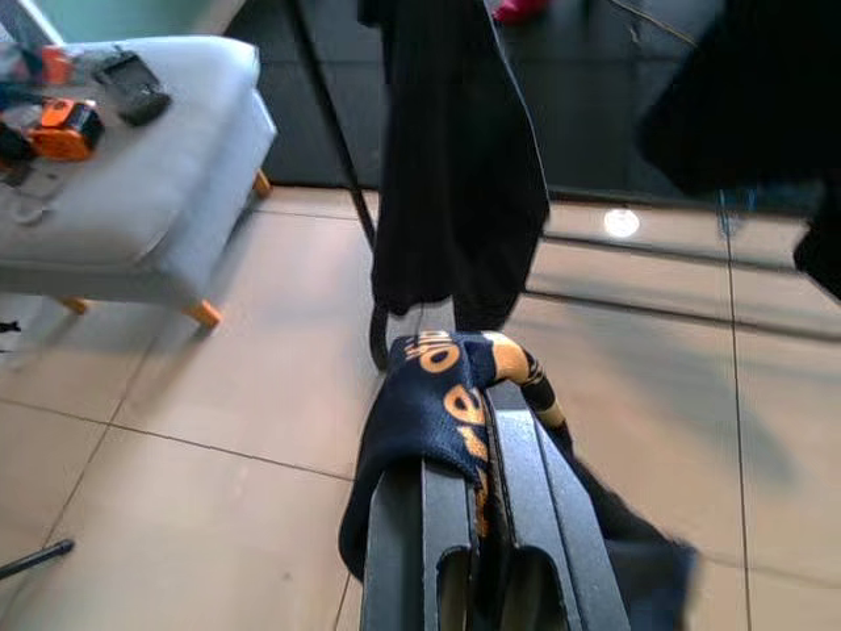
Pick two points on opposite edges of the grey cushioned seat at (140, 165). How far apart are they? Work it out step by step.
Real size ≈ 50.3 cm
Endpoints: (81, 295), (200, 37)
Size in the image = √((200 - 81)² + (295 - 37)²) = 284 px
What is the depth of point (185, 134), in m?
0.856
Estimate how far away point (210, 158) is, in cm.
91.1
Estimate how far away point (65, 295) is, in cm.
94.8
